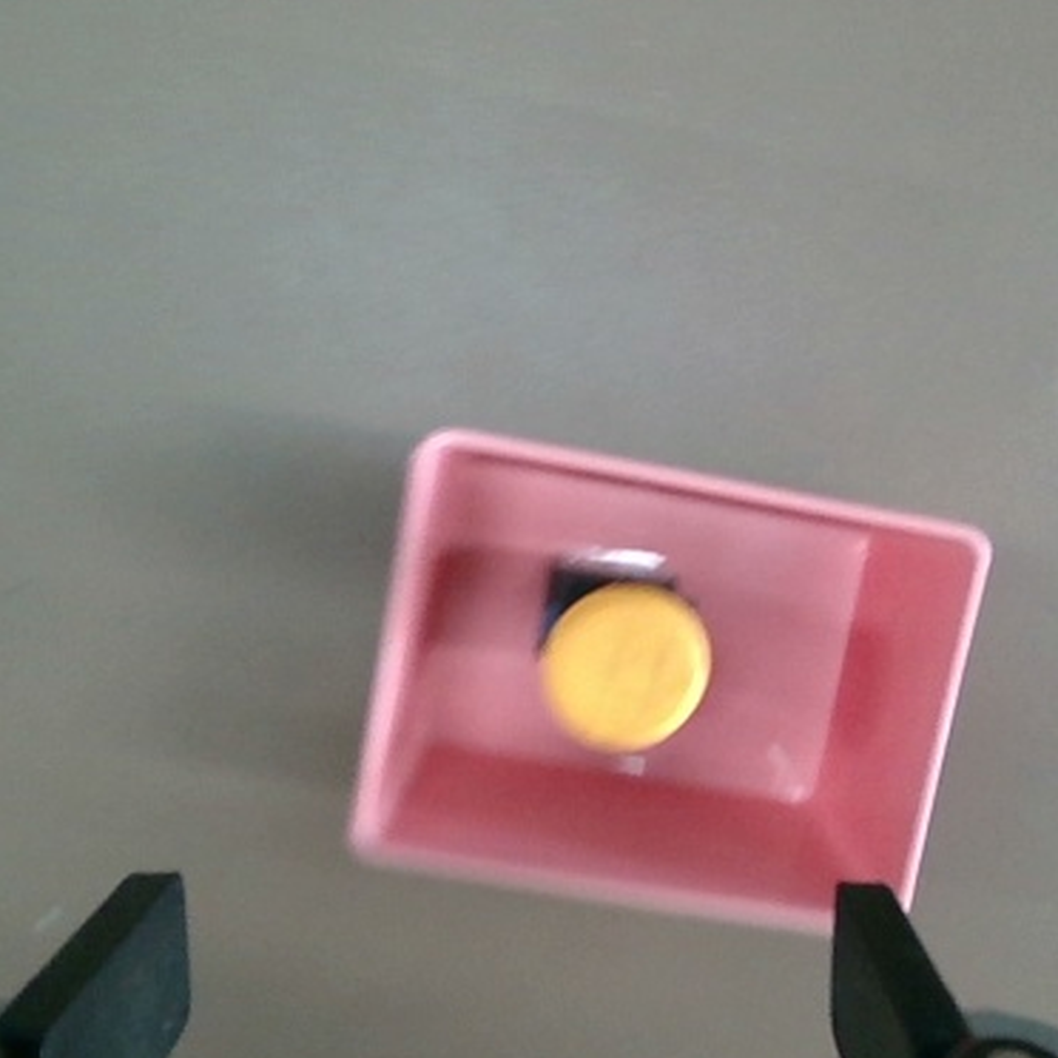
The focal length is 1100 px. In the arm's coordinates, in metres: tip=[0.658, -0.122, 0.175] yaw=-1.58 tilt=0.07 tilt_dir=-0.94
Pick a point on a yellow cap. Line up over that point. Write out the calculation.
Yellow cap: pixel (624, 666)
Where the gripper would land: (522, 659)
Gap right in the image ≈ 0.024 m
Gap up in the image ≈ 0.014 m
Image right, in the arm's axes = (cos(yaw), sin(yaw)) = (cos(-1.58), sin(-1.58)) = (-0.009, -1.000)
Image up, in the arm's axes = (-sin(yaw), cos(yaw)) = (1.000, -0.009)
Move = gap right * image right + gap up * image up = 0.024 * (-0.009, -1.000) + 0.014 * (1.000, -0.009) = (0.014, -0.024) m
New position = tip + move = (0.658, -0.122) + (0.014, -0.024) = (0.672, -0.146) m
Distance to move = sqrt(0.014^2 + (-0.024)^2) = 0.028 m
Already lined up (within 0.02 m)? 0.028 >= 0.02, so no
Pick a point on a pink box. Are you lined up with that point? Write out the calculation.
Pink box: pixel (925, 675)
Where the gripper would land: (522, 659)
Gap right in the image ≈ 0.107 m
Gap up in the image ≈ 0.003 m
Image right, in the arm's axes = (cos(yaw), sin(yaw)) = (cos(-1.58), sin(-1.58)) = (-0.009, -1.000)
Image up, in the arm's axes = (-sin(yaw), cos(yaw)) = (1.000, -0.009)
Move = gap right * image right + gap up * image up = 0.107 * (-0.009, -1.000) + 0.003 * (1.000, -0.009) = (0.002, -0.107) m
New position = tip + move = (0.658, -0.122) + (0.002, -0.107) = (0.660, -0.229) m
Distance to move = sqrt(0.002^2 + (-0.107)^2) = 0.107 m
Lined up (within 0.02 m)? 0.107 >= 0.02, so no
